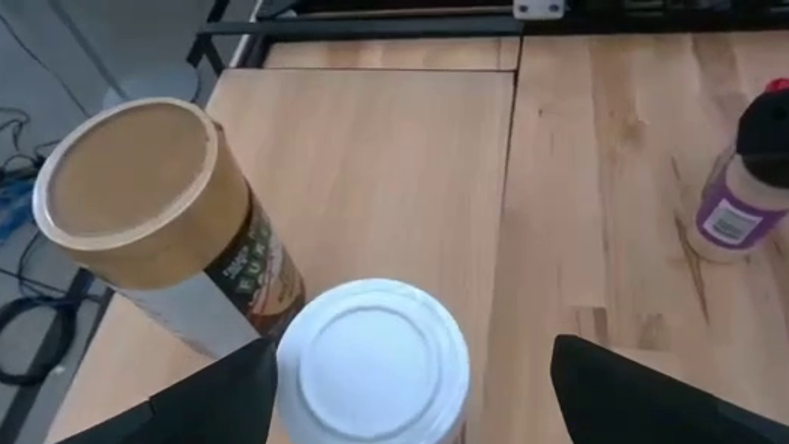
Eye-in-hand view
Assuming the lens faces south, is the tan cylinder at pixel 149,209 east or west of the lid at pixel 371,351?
East.
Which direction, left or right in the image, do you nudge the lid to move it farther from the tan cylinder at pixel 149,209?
Right.
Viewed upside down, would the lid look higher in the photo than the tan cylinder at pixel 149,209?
Yes.
